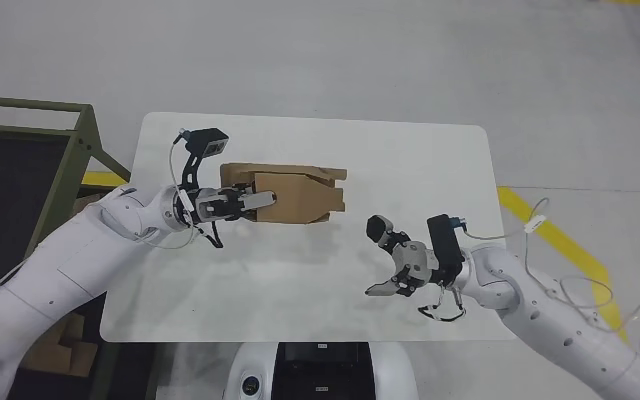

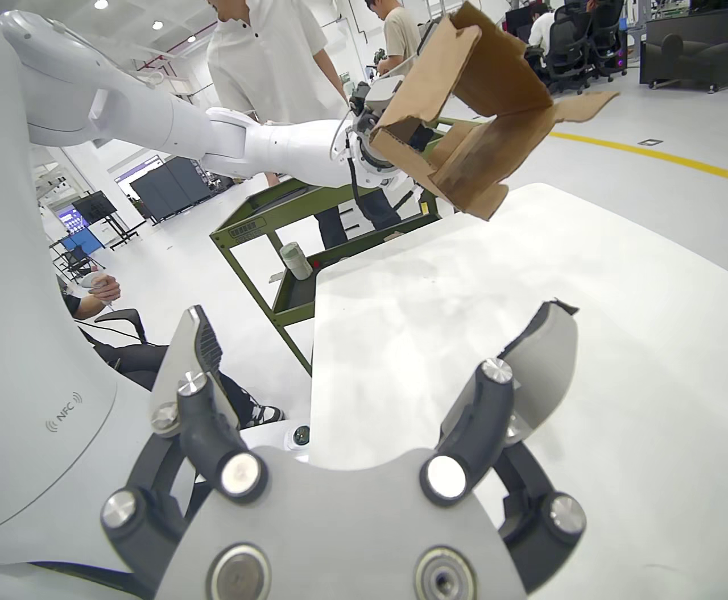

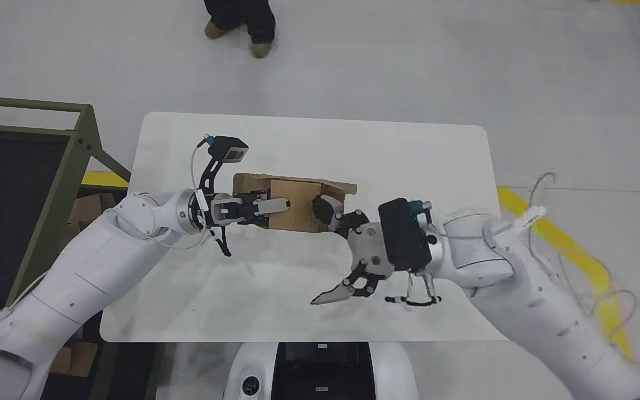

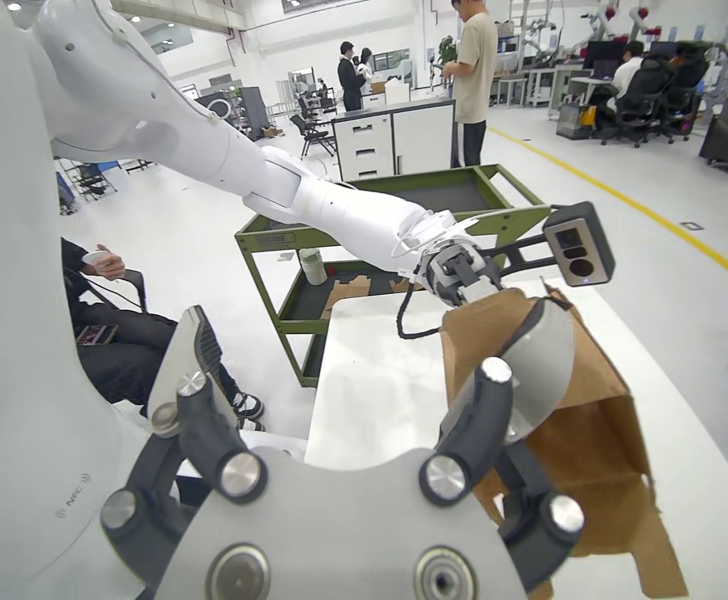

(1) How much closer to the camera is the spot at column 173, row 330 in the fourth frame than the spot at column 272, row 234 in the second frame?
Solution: 137 mm
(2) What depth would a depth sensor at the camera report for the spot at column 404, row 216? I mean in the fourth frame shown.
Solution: 350 mm
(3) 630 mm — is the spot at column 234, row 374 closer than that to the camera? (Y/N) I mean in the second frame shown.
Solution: N
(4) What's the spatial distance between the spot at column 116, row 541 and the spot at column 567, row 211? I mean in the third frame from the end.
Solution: 695 mm
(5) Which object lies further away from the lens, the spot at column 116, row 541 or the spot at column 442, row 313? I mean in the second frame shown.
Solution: the spot at column 442, row 313
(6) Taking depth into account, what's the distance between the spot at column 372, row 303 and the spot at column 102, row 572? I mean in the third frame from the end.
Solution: 495 mm
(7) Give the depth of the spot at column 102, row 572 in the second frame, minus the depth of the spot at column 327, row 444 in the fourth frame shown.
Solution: -201 mm
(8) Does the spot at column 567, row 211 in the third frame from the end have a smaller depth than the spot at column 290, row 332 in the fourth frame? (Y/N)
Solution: Y
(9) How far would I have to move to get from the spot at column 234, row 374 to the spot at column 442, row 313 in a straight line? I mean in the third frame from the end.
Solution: 1349 mm
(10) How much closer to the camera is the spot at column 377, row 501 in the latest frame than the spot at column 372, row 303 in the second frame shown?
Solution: 490 mm
